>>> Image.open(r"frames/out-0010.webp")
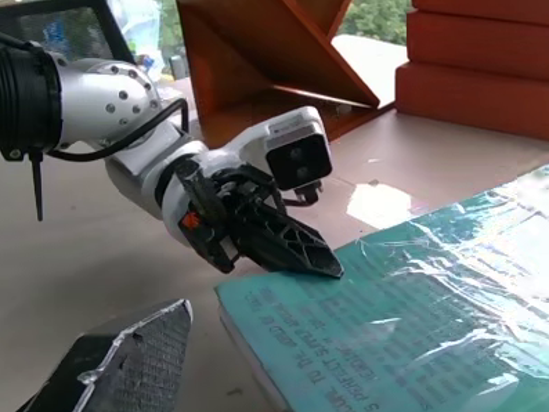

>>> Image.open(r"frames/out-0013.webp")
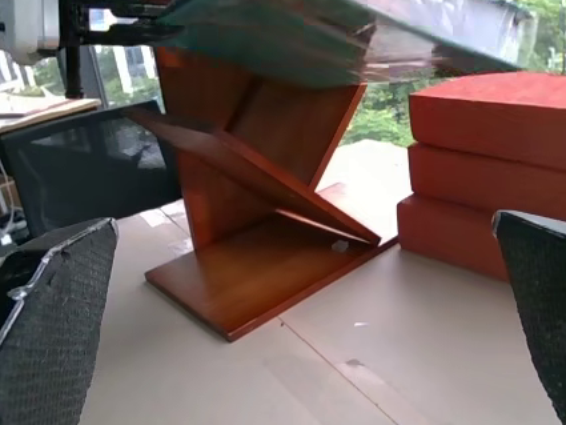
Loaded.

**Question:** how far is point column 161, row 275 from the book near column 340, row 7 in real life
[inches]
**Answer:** 14.9 inches

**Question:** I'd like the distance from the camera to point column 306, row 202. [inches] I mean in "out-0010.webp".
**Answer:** 16.3 inches

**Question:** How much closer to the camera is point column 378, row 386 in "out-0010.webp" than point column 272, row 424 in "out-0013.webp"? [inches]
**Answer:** 6.2 inches

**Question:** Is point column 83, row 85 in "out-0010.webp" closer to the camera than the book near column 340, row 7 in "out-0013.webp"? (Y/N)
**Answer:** N

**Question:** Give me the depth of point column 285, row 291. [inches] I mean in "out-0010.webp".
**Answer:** 11.2 inches

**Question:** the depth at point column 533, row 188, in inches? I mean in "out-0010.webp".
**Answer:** 13.1 inches

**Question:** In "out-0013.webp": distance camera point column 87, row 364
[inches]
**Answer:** 3.3 inches

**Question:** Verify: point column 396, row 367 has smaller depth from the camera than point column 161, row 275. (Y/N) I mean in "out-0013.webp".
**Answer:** Y

